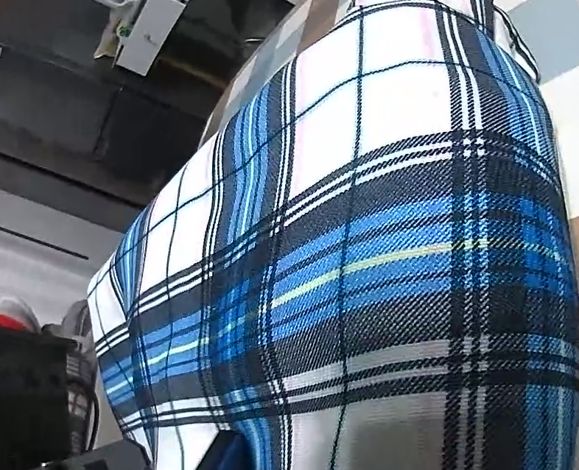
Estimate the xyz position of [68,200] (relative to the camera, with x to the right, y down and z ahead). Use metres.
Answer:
(-1.251, -0.242, 2.368)

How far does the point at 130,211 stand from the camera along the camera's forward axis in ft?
8.081

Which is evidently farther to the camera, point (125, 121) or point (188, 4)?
point (125, 121)

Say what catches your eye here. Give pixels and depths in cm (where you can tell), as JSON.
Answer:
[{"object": "dark cabinet", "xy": [29, 88], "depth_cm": 165.6}, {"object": "shirt", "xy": [362, 287]}]

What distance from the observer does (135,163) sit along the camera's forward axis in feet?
6.787

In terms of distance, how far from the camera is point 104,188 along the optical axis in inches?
90.38

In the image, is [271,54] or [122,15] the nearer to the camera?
[271,54]

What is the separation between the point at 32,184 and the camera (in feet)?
7.442

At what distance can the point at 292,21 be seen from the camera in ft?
1.687

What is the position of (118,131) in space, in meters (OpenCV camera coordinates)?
(-0.763, -0.475, 1.892)

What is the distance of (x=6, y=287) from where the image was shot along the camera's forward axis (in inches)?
102.26

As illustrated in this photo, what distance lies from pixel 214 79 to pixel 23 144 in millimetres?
1066

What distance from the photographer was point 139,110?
180.3cm

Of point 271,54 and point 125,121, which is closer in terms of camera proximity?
point 271,54

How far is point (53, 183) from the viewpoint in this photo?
7.420 ft

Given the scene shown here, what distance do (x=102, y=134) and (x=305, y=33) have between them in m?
1.714

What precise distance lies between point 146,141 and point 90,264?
1.270 meters

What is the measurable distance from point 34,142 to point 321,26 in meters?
2.103
